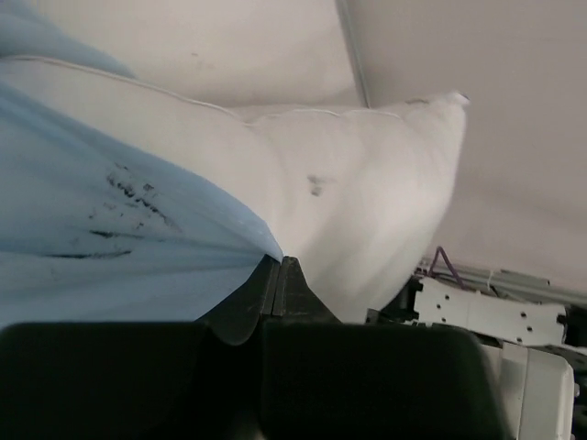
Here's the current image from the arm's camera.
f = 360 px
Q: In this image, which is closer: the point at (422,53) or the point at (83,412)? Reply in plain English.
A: Pretty sure it's the point at (83,412).
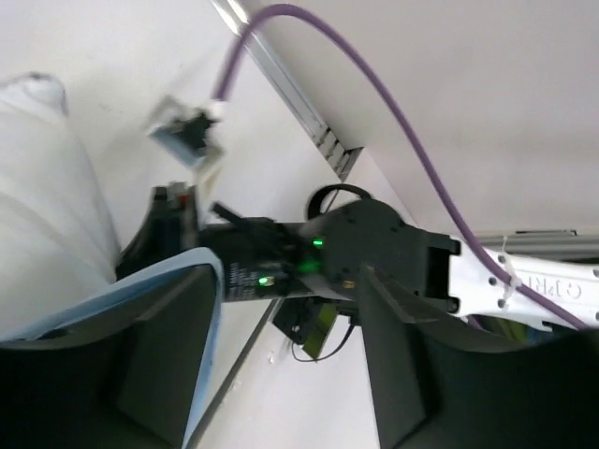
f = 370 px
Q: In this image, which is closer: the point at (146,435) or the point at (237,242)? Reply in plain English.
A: Pretty sure it's the point at (146,435).
